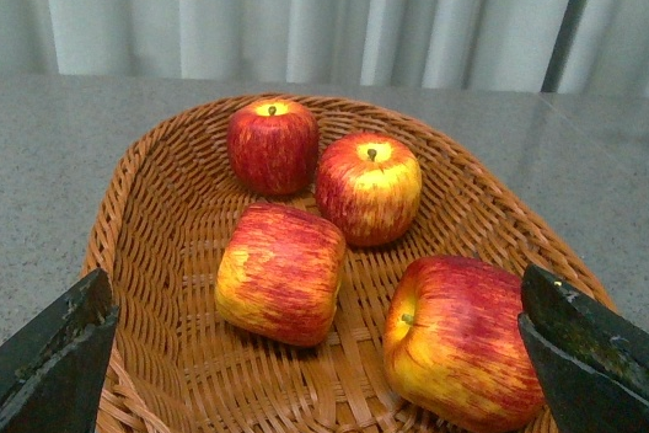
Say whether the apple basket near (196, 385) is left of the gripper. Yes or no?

yes

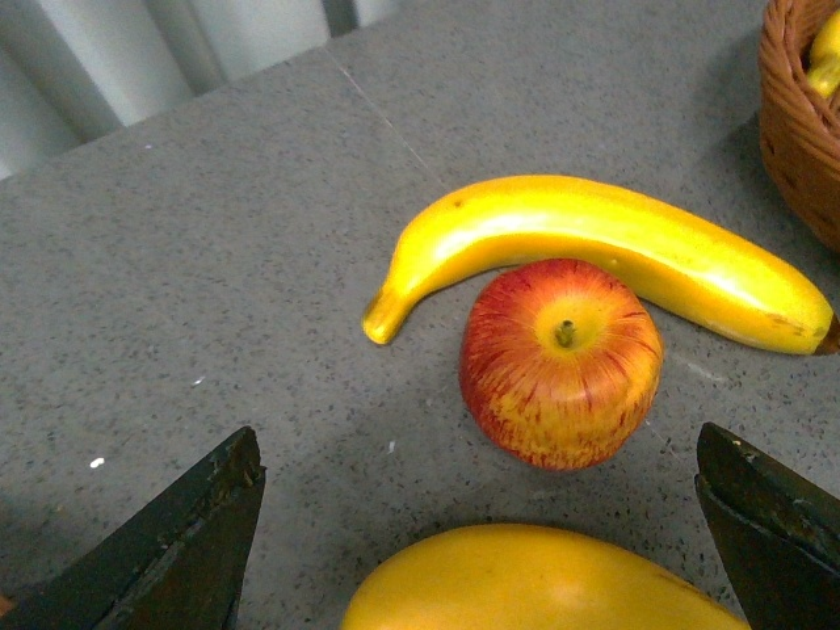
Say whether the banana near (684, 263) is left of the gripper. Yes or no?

no

